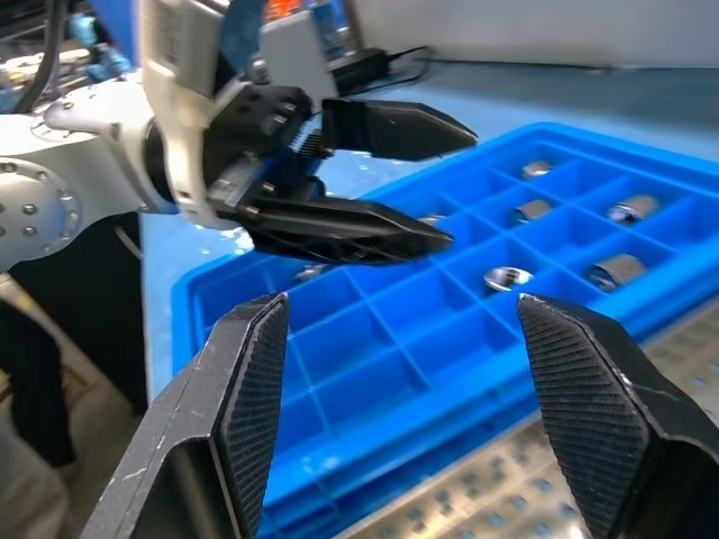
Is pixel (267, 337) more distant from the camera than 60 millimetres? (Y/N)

Y

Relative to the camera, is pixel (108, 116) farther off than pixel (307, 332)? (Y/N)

N

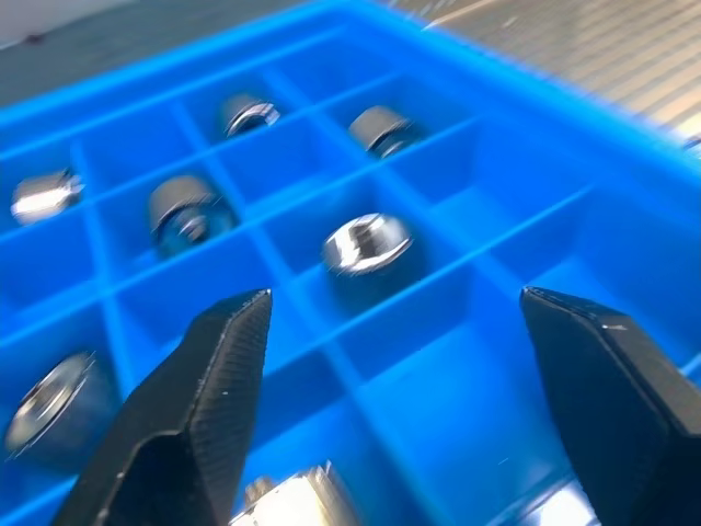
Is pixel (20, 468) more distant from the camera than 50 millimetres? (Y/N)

Y

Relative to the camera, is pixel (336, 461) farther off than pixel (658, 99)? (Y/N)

N

